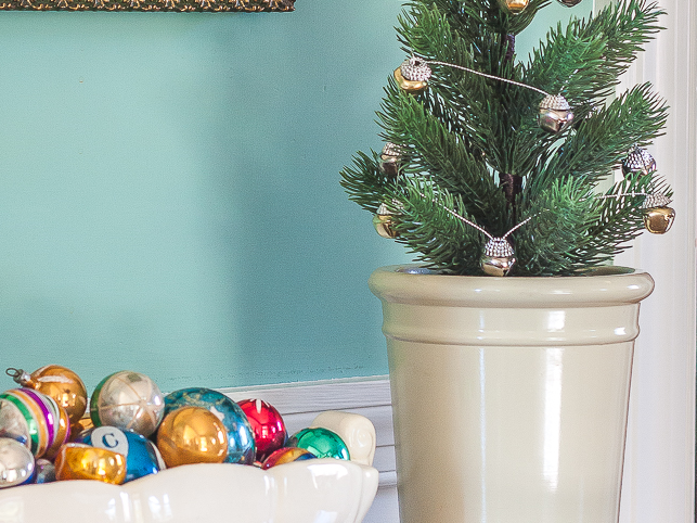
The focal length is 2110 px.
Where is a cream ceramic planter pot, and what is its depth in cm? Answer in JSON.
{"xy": [510, 435], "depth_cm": 151.9}
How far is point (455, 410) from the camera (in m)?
1.528
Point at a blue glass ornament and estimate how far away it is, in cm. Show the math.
Location: (223, 415)
Opposite edges: (184, 387), (255, 450)
Apparent size = √((255 − 184)² + (450 − 387)²) = 95 px
Physical size ≈ 6.5 cm
Depth = focal length × physical size ÷ apparent size = 2110 × 6.5 ÷ 95 = 144.4 cm
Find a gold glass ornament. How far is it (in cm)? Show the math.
Location: (55, 387)
Opposite edges: (9, 368), (86, 403)
Apparent size = √((86 − 9)² + (403 − 368)²) = 85 px
Physical size ≈ 5.9 cm
Depth = focal length × physical size ÷ apparent size = 2110 × 5.9 ÷ 85 = 146.5 cm
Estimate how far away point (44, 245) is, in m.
1.611
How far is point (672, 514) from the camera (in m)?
1.914
